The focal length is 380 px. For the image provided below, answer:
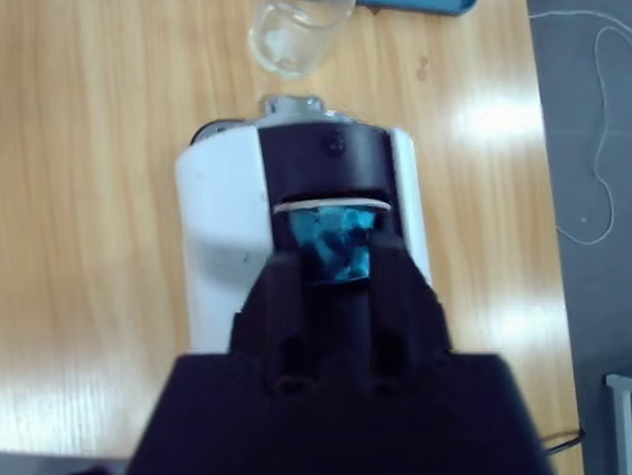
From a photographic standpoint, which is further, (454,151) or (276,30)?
(454,151)

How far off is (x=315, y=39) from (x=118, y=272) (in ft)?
0.769

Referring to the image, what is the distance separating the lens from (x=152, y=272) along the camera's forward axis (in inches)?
12.24

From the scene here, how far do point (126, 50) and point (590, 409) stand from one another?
1863 mm

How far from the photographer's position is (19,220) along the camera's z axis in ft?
0.944

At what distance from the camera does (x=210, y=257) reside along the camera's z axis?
132 millimetres

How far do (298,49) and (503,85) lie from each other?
26.5 centimetres

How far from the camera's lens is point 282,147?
128mm

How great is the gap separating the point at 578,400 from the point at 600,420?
0.517 feet

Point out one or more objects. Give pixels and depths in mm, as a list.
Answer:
- blue capsule (330, 249): 115 mm

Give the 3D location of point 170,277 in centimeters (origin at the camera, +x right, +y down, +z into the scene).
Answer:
(-11.8, 3.3, 31.4)

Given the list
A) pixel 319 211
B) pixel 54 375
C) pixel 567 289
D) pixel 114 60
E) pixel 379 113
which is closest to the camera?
pixel 319 211

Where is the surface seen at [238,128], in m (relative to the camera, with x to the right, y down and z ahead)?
(-0.025, -0.035, 0.128)

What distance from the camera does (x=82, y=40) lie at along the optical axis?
31.4 centimetres

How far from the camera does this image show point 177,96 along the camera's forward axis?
0.331 meters

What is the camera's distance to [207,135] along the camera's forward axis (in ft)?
1.000

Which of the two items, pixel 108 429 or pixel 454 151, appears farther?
pixel 454 151

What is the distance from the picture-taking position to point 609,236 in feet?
5.026
